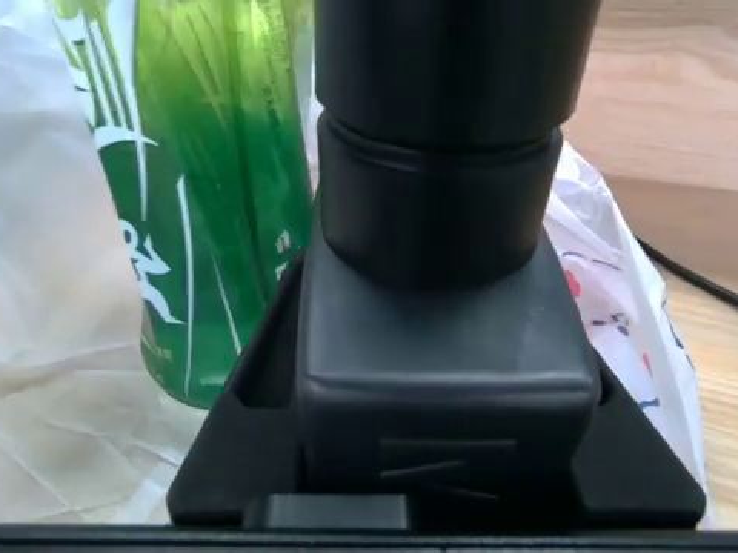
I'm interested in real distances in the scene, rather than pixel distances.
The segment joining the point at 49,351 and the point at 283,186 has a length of 12.2 cm.
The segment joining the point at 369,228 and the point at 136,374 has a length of 14.8 cm.
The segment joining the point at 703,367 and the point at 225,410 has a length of 19.4 cm.
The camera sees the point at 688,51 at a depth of 31.4 cm.
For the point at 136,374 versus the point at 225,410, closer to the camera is the point at 225,410.
